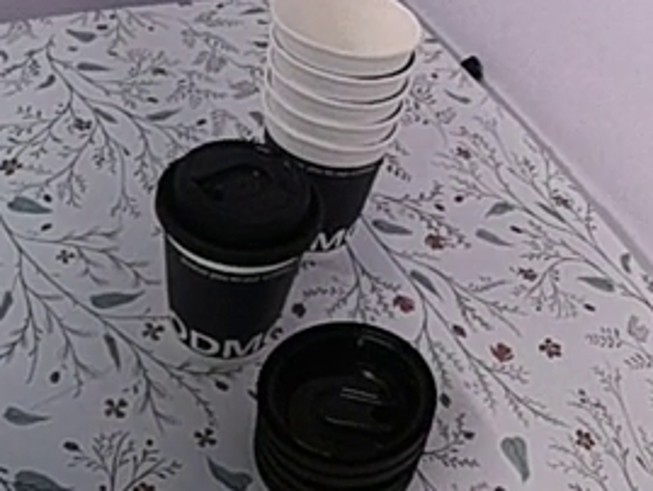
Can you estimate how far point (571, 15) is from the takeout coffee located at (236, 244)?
~17.9 in
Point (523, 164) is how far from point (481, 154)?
~1.5 in
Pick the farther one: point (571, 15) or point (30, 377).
Point (571, 15)
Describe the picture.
A lidded black paper cup, a stack of paper cups and a stack of black lids sit on a white surface with a floral pattern.
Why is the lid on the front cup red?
The lid on that cup is black, not red.
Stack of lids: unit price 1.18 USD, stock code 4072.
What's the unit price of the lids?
1.18 USD
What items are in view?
Paper cups, black lids, floral-patterned surface
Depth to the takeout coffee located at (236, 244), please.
~16.1 in
